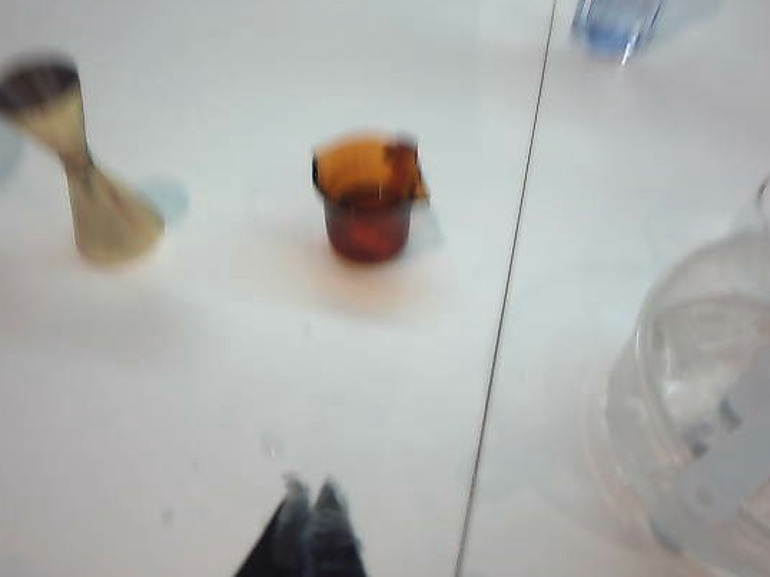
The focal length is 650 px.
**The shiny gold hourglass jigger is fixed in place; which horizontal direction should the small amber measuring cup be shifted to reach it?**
left

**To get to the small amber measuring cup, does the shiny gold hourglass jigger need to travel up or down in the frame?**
down

